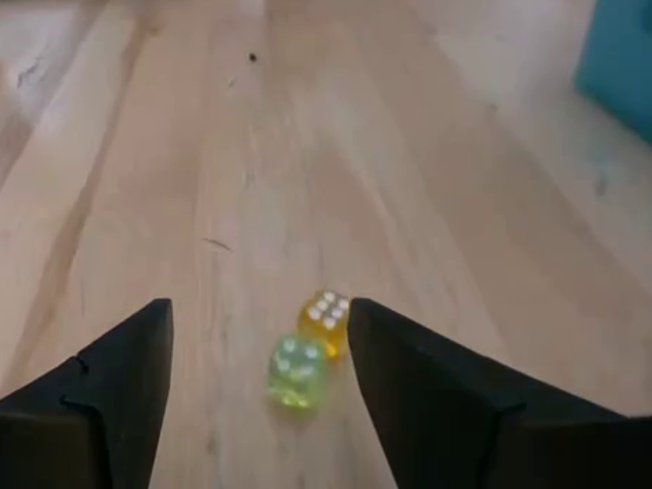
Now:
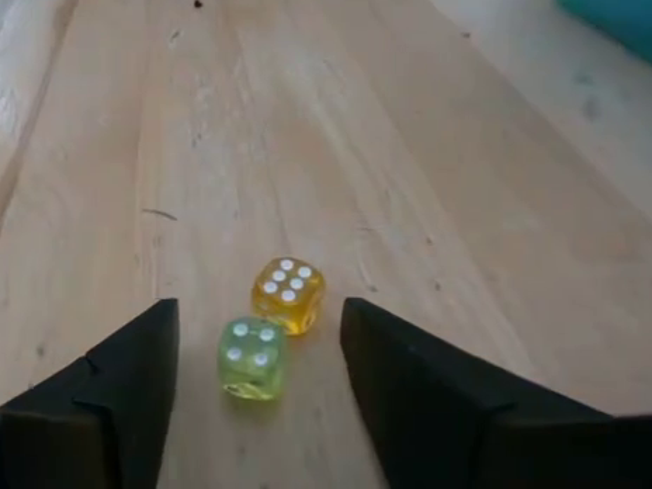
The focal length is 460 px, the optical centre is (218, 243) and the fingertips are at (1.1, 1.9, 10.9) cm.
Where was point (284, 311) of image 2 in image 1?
[325, 334]
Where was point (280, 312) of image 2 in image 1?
[322, 335]
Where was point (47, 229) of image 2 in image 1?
[118, 247]
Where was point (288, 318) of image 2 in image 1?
[328, 340]
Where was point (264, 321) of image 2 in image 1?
[308, 341]
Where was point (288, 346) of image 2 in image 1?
[325, 365]
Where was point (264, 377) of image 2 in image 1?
[303, 386]
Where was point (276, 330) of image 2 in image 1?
[317, 349]
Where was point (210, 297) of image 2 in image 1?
[261, 318]
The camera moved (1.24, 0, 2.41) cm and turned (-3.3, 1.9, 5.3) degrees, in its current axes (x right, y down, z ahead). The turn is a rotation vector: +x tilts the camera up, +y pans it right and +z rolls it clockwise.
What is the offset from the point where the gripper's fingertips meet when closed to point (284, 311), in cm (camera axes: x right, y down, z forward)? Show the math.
Same point in image 1: (325, 334)
Lens distortion: small
Corrected for the turn = (325, 334) rotated by (3.3, -1.9, -5.3) degrees = (315, 297)
Shift in x = 315 - 284 = 31 px
Pixels from centre = 315 - 218 = 97 px
Depth = (focal length * move right - pixels from centre * move ahead) / shift = (460 * 1.24 - 97 * 2.41) / 31 = (570.4 - 233.77) / 31 = 336.63 / 31 = 10.9 cm
Right of the camera = (x - centre x) * depth / focal length = (284 - 218) * 10.9 / 460 = 1.6 cm
Down from the camera = (y - centre y) * depth / focal length = (311 - 243) * 10.9 / 460 = 1.6 cm
Offset = (right, down, depth) - fingertips = (1.6, 1.6, 10.9) - (1.1, 1.9, 10.9) = (0.5, -0.3, 0.0) cm
If I closed now, would that point be between the fingertips? yes
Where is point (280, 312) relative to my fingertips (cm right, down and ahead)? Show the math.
Same point in image 1: (322, 335)
Lens distortion: small
Corrected for the turn = (322, 335) rotated by (3.3, -1.9, -5.3) degrees = (312, 298)
Shift in x = 312 - 280 = 32 px
Pixels from centre = 312 - 218 = 94 px
Depth = (focal length * move right - pixels from centre * move ahead) / shift = (460 * 1.24 - 94 * 2.41) / 32 = (570.4 - 226.54) / 32 = 343.86 / 32 = 10.7 cm
Right of the camera = (x - centre x) * depth / focal length = (280 - 218) * 10.7 / 460 = 1.4 cm
Down from the camera = (y - centre y) * depth / focal length = (312 - 243) * 10.7 / 460 = 1.6 cm
Offset = (right, down, depth) - fingertips = (1.4, 1.6, 10.7) - (1.1, 1.9, 10.9) = (0.3, -0.3, -0.2) cm
If I closed now, would that point be between the fingertips? yes
